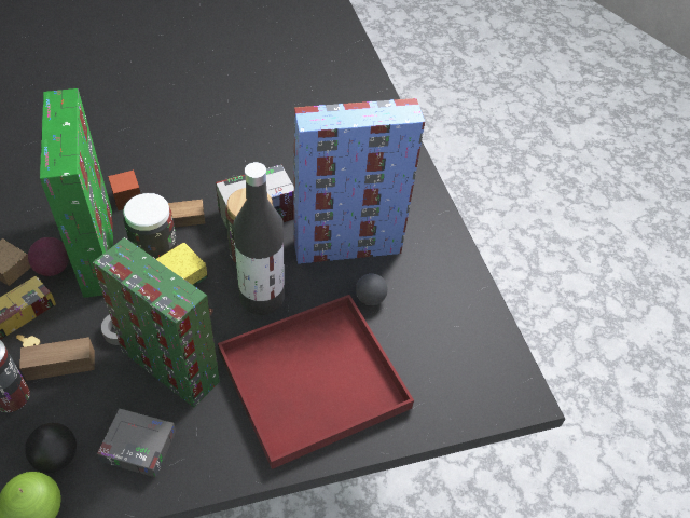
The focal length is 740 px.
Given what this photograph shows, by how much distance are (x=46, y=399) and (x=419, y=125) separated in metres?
0.703

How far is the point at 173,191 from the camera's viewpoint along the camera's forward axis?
1410 millimetres

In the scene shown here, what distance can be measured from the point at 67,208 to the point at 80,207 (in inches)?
0.72

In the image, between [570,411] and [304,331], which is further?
[570,411]

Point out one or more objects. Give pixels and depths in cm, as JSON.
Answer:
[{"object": "box", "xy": [160, 319], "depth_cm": 97.8}, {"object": "bottle", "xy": [259, 246], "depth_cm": 110.4}, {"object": "ball", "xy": [371, 289], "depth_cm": 122.9}]

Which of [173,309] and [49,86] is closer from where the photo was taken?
[173,309]

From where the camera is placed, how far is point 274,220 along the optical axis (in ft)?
3.604

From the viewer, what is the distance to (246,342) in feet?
3.941

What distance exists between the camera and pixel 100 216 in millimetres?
1207

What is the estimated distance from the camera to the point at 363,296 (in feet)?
4.051

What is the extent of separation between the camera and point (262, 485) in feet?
3.476

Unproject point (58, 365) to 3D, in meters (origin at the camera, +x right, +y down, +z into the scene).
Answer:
(-0.441, 0.164, 1.128)

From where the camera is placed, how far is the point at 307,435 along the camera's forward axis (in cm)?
110.8

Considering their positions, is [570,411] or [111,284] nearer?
[111,284]

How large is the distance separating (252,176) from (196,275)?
30.1cm

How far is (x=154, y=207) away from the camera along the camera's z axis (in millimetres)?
1237

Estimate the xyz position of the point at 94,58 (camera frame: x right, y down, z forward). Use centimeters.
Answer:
(-56.5, -45.1, 165.3)

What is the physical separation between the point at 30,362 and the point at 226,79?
78.6 cm
